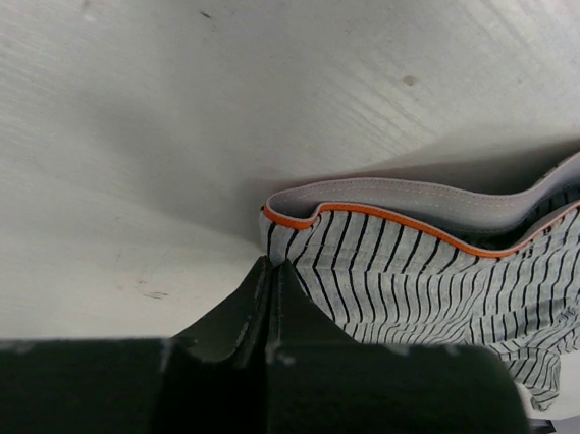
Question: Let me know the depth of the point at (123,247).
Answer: 14 centimetres

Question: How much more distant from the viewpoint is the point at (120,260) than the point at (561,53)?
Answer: 5 centimetres

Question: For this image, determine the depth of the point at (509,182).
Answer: 14 centimetres

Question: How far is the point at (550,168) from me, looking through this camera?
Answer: 14 centimetres

